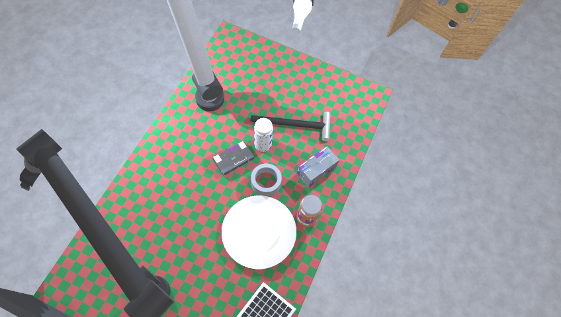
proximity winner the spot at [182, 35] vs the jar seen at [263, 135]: The spot at [182, 35].
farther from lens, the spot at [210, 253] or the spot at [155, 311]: The spot at [210, 253].
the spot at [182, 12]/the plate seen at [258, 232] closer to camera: The spot at [182, 12].
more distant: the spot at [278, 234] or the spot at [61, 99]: The spot at [61, 99].
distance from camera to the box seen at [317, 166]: 4.7 feet.
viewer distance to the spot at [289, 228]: 4.6 feet.
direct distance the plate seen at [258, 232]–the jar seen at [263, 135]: 1.1 feet.
